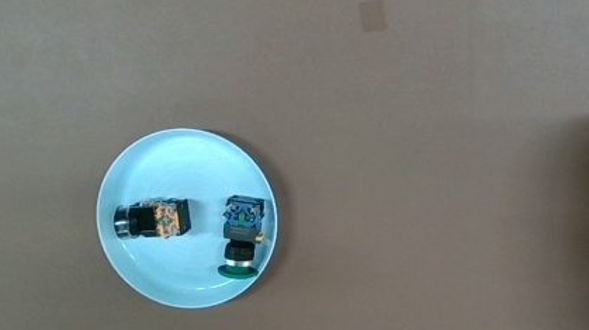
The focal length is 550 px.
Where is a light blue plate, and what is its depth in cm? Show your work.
Pixel: (200, 166)
Edges: (187, 129), (187, 306)
Size in the image = 306 - 129 = 177 px
Actual size ≈ 18.1 cm
Depth = focal length * actual size / size in the image = 550 * 18.1 / 177 = 56.2 cm
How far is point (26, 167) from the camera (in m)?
0.57
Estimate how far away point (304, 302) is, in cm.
56.4
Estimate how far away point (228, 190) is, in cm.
55.5
